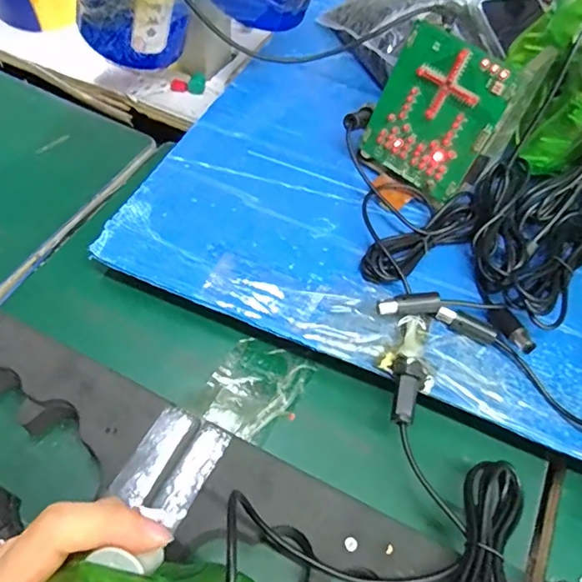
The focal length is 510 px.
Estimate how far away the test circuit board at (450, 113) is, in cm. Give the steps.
Edge pixels: (472, 44), (399, 177)
Actual span ≈ 11.3 cm
Span in the image = √((472 - 399)² + (177 - 44)²) = 152 px
Distance = focal length × actual span / span in the image = 510 × 11.3 / 152 = 37.9 cm
